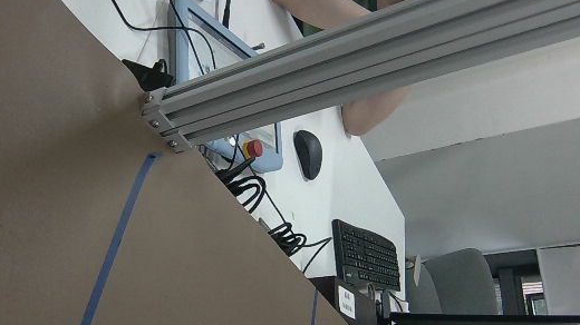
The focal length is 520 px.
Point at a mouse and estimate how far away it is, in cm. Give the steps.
Location: (307, 145)
Edges: (303, 130), (316, 175)
Size in pixels = sqrt((316 - 303)^2 + (175 - 130)^2) = 47 px
Actual size ≈ 10.1 cm
Distance = focal length * actual size / size in pixels = 520 * 10.1 / 47 = 111.7 cm
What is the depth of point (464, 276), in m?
2.385
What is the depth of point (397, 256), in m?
1.596
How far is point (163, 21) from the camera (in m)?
0.769
